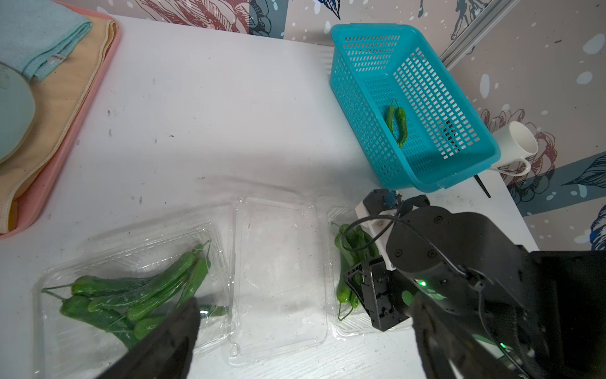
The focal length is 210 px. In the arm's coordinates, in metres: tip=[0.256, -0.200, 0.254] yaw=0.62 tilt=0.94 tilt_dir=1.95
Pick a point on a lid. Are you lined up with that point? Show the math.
Lid: at (278, 311)
Where the gripper would land if lowered vertically: (250, 295)
Gap right in the picture ≈ 0.042 m
Gap up in the picture ≈ -0.020 m
Picture right, in the arm's axes = (cos(yaw), sin(yaw)) = (cos(0.62), sin(0.62)) = (0.814, 0.581)
Picture up, in the arm's axes = (-sin(yaw), cos(yaw)) = (-0.581, 0.814)
Move = gap right * picture right + gap up * picture up = 0.042 * (0.814, 0.581) + (-0.020) * (-0.581, 0.814) = (0.046, 0.008) m
New position = tip + move = (0.256, -0.200) + (0.046, 0.008) = (0.302, -0.192) m
Length of the move = sqrt(0.046^2 + 0.008^2) = 0.047 m
Lined up (within 0.02 m)? 0.047 >= 0.02, so no
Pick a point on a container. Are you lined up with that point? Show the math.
Container: at (76, 350)
Where the gripper would land if lowered vertically: (250, 295)
Gap right in the picture ≈ -0.186 m
Gap up in the picture ≈ -0.051 m
Picture right, in the arm's axes = (cos(yaw), sin(yaw)) = (cos(0.62), sin(0.62)) = (0.814, 0.581)
Picture up, in the arm's axes = (-sin(yaw), cos(yaw)) = (-0.581, 0.814)
Move = gap right * picture right + gap up * picture up = -0.186 * (0.814, 0.581) + (-0.051) * (-0.581, 0.814) = (-0.122, -0.150) m
New position = tip + move = (0.256, -0.200) + (-0.122, -0.150) = (0.134, -0.350) m
Length of the move = sqrt((-0.122)^2 + (-0.150)^2) = 0.193 m
Lined up (within 0.02 m)? 0.193 >= 0.02, so no
